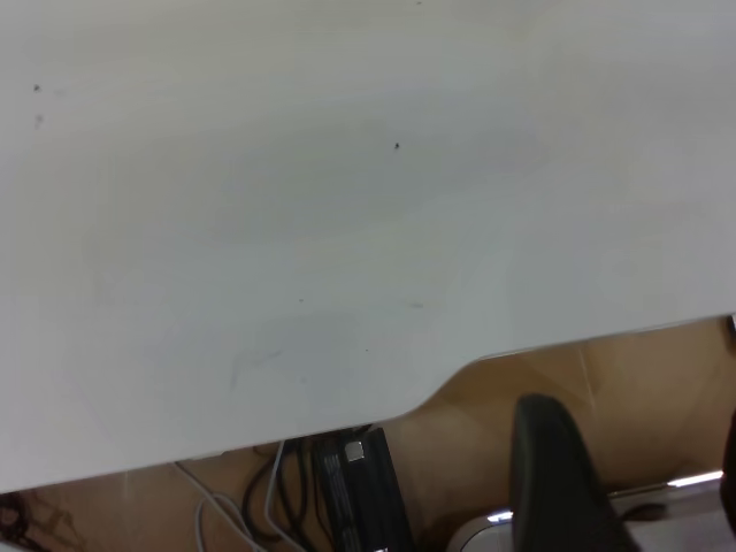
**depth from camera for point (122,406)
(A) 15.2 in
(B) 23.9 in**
(A) 15.2 in

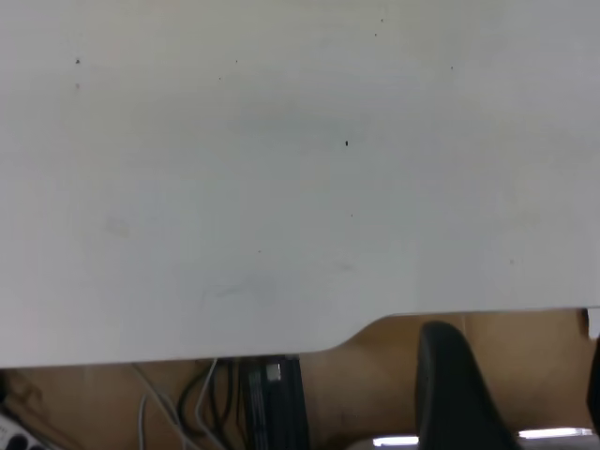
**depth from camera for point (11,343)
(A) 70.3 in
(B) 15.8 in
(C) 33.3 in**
(B) 15.8 in

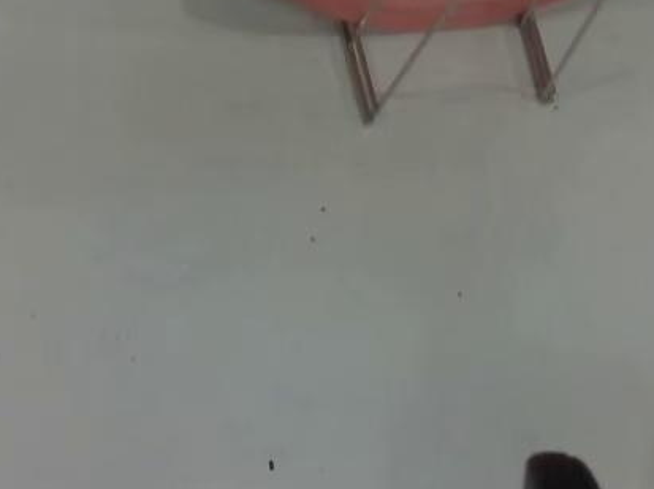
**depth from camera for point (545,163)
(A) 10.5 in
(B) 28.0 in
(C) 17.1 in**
(C) 17.1 in

